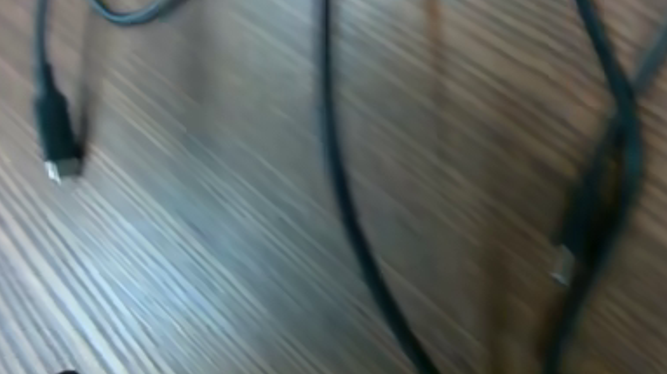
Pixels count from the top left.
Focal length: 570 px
Along the viewing direction, how far away is the point at 636,326? Reply in plain English.
0.128 metres or so.
Which is nearer to us in this shot, the small plug at 60,153 or the point at 594,126? Reply in plain English.
It looks like the point at 594,126 is nearer.
How far apart are the small plug at 60,153 and the point at 14,225 in real space, point to point? Reply in plain English.
Roughly 0.040 metres in a straight line.
Find the distance between the point at 14,225 and the camera. Reply in plain English.
Estimated at 0.216 metres.
Estimate depth: the point at 241,134. Reply in plain English.
Estimated at 0.175 metres.
distance the point at 204,233 and the point at 594,126
Reply in plain English.
Roughly 0.115 metres in a straight line.
Give me the depth of the point at 25,272. Reply in plain English.
It's about 0.212 metres away.
